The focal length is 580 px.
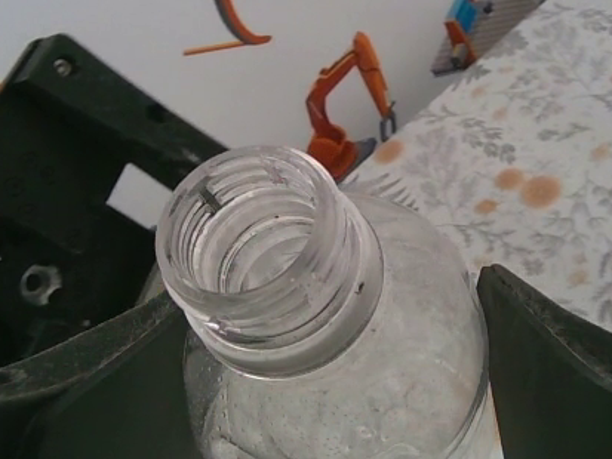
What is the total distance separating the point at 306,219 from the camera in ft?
0.372

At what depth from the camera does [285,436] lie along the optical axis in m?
0.118

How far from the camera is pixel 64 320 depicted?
8.55 inches

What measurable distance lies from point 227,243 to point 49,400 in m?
0.053

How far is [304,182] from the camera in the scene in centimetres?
11.0

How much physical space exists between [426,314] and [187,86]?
1.960ft

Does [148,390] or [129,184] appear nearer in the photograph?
[148,390]

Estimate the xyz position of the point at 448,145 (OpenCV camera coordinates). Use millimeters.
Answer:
(165, -97, 661)

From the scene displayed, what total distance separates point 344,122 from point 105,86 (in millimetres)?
593

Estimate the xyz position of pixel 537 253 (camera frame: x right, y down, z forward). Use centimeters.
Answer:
(20.8, 2.2, 50.9)

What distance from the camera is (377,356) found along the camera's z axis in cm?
11.6

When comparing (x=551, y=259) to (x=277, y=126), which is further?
(x=277, y=126)

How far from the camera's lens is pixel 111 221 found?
0.232 metres

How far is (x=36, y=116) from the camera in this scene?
20.5 cm

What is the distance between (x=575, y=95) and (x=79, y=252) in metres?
0.555

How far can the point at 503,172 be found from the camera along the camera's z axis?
1.934 feet

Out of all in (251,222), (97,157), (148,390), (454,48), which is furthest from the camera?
(454,48)

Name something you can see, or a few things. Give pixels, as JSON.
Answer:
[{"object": "clear bottle", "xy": [322, 357]}]
